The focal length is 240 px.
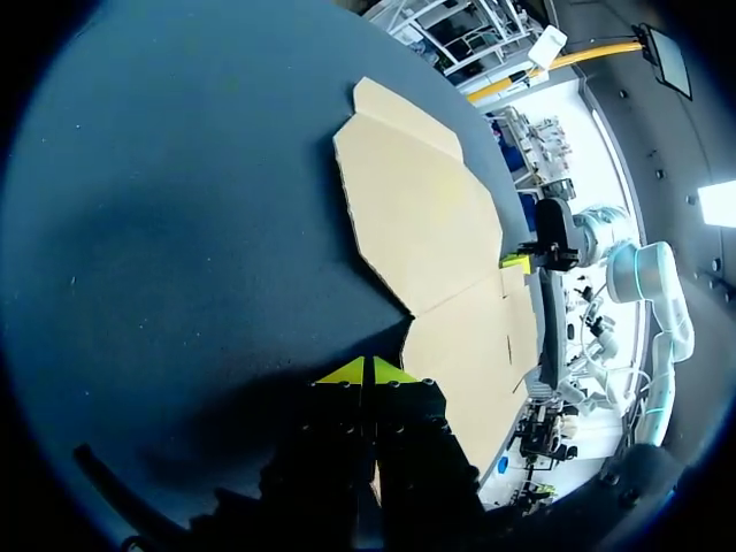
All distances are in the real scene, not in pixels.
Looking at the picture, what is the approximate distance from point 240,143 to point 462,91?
4.166 m

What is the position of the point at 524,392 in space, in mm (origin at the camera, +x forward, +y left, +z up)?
(304, -256, -204)

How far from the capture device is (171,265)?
6.2 centimetres

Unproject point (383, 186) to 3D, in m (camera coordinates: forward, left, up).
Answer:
(0.134, -0.008, 0.048)

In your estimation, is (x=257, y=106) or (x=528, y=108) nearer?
(x=257, y=106)

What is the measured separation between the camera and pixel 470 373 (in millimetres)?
174

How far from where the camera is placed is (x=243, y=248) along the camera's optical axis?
82 mm

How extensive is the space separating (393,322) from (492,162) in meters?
0.457

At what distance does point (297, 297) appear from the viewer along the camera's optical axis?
94 millimetres

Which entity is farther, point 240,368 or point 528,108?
point 528,108

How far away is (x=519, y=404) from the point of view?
28.0 cm

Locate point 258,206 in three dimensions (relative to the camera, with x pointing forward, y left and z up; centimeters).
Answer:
(8.8, 4.5, 2.5)

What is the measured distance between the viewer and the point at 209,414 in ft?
0.193

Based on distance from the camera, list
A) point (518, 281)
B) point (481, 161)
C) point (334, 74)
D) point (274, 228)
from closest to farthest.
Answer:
1. point (274, 228)
2. point (334, 74)
3. point (518, 281)
4. point (481, 161)

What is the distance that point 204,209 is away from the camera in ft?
0.237

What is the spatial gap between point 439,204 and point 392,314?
0.102m

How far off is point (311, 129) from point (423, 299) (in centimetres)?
11.9

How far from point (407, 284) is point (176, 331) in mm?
115

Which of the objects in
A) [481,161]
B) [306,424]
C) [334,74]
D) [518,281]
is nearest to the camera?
[306,424]

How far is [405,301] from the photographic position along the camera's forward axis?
133 millimetres

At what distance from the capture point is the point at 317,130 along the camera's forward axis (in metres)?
0.117

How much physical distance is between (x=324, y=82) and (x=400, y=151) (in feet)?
0.247

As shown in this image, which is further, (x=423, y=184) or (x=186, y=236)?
(x=423, y=184)
